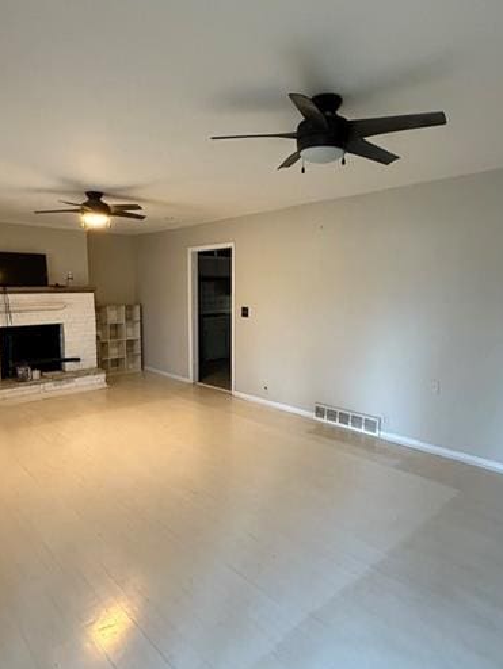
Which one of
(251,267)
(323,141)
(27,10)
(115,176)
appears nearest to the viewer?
(27,10)

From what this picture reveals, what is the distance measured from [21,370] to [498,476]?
563 centimetres

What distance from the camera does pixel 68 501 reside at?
302 centimetres

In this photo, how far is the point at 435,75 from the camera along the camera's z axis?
191 centimetres

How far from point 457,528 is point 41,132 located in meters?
3.58

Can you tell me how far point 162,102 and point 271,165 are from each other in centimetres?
124

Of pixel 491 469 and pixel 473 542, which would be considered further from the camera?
pixel 491 469

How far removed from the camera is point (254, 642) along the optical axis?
6.18 ft

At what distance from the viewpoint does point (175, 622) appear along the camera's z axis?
1977 mm

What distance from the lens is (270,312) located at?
5.36 m

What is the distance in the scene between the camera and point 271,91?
2.05m

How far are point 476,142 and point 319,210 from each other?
2017 millimetres

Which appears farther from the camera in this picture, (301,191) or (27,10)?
(301,191)

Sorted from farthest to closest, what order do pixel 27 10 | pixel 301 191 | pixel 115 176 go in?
1. pixel 301 191
2. pixel 115 176
3. pixel 27 10

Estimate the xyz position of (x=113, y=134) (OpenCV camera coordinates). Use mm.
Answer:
(-853, -1228, 2609)

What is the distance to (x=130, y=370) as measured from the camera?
24.3 feet

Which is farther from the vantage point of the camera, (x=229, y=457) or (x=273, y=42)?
(x=229, y=457)

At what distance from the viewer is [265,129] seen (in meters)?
2.54

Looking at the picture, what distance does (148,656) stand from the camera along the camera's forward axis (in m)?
1.80

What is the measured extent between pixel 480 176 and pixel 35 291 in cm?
543

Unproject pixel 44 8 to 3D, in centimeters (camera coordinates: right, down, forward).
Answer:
(-70, -109, 142)

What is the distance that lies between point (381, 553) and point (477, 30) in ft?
8.39

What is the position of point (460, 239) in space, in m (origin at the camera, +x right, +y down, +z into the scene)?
(1.76, -0.81, 3.72)
